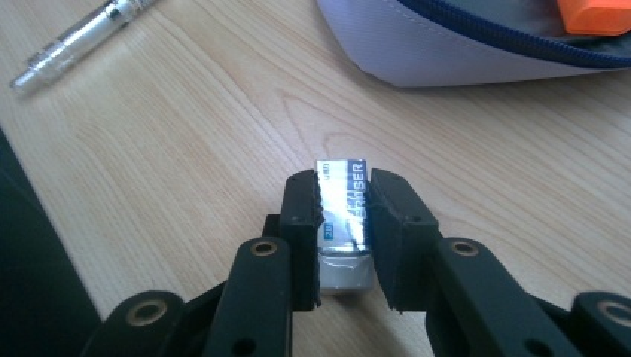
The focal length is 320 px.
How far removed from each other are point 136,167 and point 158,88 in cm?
4.1

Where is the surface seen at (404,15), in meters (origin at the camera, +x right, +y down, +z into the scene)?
(0.031, -0.056, 0.111)

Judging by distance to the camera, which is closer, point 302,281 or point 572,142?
point 302,281

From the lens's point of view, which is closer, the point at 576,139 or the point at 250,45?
the point at 576,139

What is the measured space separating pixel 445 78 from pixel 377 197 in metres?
0.07

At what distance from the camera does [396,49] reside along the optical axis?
0.12 m

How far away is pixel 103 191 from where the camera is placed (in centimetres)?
12.1

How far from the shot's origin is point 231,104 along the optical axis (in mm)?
138

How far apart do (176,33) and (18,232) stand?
0.11 metres

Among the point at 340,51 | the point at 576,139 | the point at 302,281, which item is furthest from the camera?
the point at 340,51

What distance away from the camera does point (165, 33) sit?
0.16 metres

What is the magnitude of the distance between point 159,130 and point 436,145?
11.2cm

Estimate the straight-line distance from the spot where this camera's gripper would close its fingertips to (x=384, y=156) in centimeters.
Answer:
2.6

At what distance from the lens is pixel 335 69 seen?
0.479 feet

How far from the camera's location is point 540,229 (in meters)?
0.11

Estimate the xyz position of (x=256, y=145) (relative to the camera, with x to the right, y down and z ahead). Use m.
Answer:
(-0.023, -0.013, 0.128)

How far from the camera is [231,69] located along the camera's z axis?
14.8 centimetres

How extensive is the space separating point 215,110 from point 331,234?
0.08 meters

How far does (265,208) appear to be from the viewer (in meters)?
0.12

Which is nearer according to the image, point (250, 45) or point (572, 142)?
point (572, 142)

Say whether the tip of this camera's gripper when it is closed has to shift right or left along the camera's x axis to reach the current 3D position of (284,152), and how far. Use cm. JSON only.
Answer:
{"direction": "left", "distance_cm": 2.0}

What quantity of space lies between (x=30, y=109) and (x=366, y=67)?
0.15m

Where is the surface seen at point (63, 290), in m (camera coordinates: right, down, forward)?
(-0.083, 0.037, 0.106)

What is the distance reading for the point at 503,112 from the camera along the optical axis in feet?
0.43

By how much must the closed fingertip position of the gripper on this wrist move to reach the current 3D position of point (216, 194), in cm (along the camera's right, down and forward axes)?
(-4.5, -0.1, 0.6)

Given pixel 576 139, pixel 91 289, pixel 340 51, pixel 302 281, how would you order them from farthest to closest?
pixel 340 51
pixel 576 139
pixel 91 289
pixel 302 281

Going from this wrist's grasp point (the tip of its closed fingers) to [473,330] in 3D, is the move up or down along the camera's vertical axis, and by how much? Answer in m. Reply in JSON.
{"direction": "down", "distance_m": 0.018}
